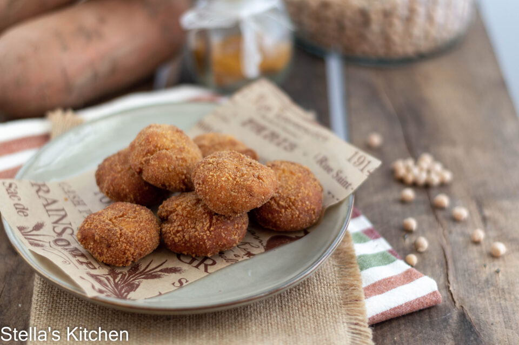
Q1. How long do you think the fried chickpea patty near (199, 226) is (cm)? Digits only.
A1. 5.0

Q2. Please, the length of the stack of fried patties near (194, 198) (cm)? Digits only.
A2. 14.0

